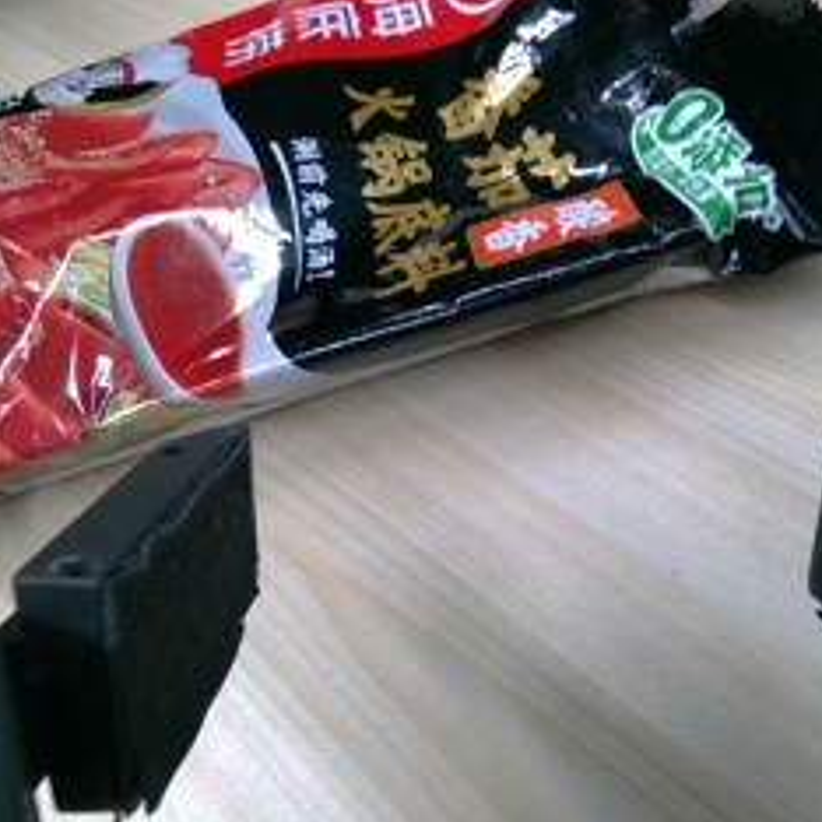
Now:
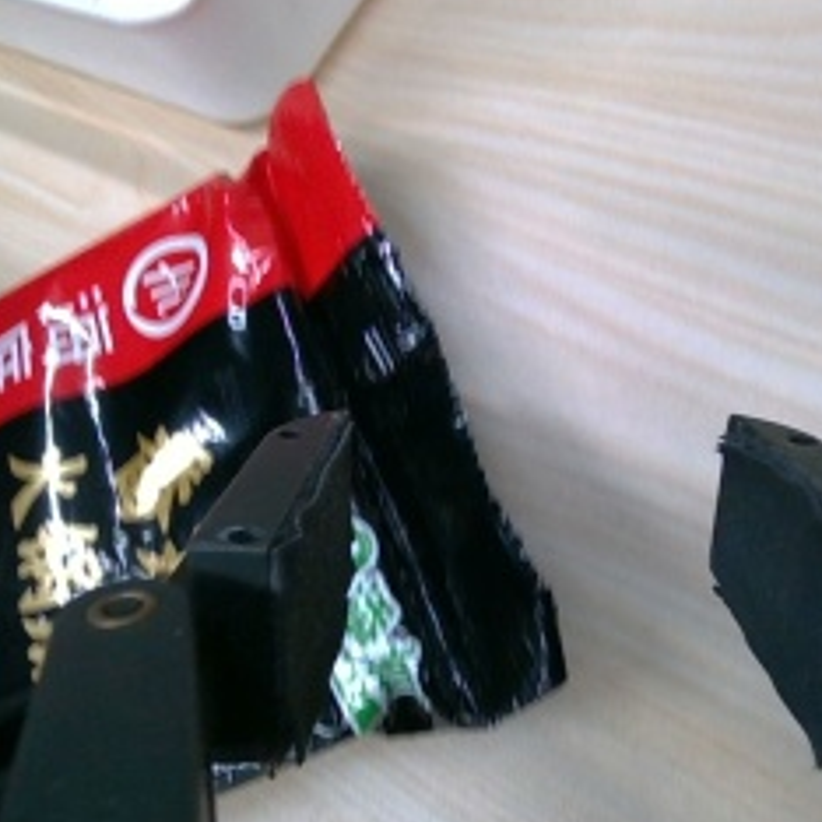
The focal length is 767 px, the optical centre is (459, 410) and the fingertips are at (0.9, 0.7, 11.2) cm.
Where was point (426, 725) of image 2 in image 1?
[764, 266]
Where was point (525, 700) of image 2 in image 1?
out of view
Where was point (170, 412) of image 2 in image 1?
[496, 58]
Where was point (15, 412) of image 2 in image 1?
[346, 57]
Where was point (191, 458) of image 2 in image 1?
[517, 84]
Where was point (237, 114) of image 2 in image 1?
out of view
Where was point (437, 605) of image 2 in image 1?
[790, 141]
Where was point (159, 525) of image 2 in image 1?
[485, 135]
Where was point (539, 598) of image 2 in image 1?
out of view
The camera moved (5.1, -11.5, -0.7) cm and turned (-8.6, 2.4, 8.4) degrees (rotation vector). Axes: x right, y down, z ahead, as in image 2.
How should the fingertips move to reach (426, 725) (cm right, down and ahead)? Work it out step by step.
Match in image 1: (764, 266)
Lens distortion: small
Without the rotation = (764, 266) rotated by (8.6, -2.4, -8.4) degrees = (707, 103)
Shift in y = 103 − 725 = -622 px
Pixels from centre = 103 − 410 = -307 px
Depth = (focal length × move down − pixels from centre × move ahead) ÷ shift = (767 × (-11.5) − (-307) × (-0.7)) ÷ (-622) = (-8820.5 − 214.9) ÷ (-622) = -9035.4 ÷ (-622) = 14.5 cm
Right of the camera = (x − centre x) × depth ÷ focal length = (426 − 459) × 14.5 ÷ 767 = -0.6 cm
Down from the camera = (y − centre y) × depth ÷ focal length = (725 − 410) × 14.5 ÷ 767 = 6.0 cm
From the fingertips = (right, down, depth) − fingertips = (-0.6, 6.0, 14.5) − (0.9, 0.7, 11.2) = (-1.5, 5.3, 3.3) cm
Would the fingertips close on that exact spot? no
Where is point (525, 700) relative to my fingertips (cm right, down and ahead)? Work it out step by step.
Match in image 1: out of view, so can't triangulate
Depth by eye ≈ 13.1 cm
Right of the camera = (x − centre x) × depth ÷ focal length = (525 − 459) × 13.1 ÷ 767 = 1.1 cm
Down from the camera = (y − centre y) × depth ÷ focal length = (700 − 410) × 13.1 ÷ 767 = 5.0 cm
From the fingertips = (right, down, depth) − fingertips = (1.1, 5.0, 13.1) − (0.9, 0.7, 11.2) = (0.2, 4.3, 1.9) cm
Would the fingertips close on that exact spot? no
